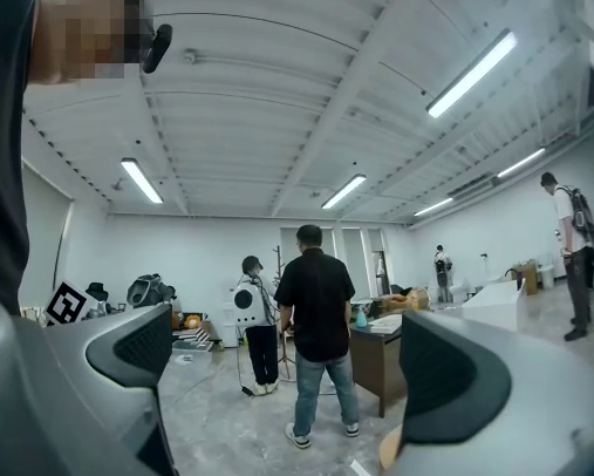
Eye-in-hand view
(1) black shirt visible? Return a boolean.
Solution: true
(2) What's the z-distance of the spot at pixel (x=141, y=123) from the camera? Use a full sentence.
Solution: The spot at pixel (x=141, y=123) has a depth from the camera of 115 cm.
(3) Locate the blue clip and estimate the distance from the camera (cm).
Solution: I don't see a blue clip.
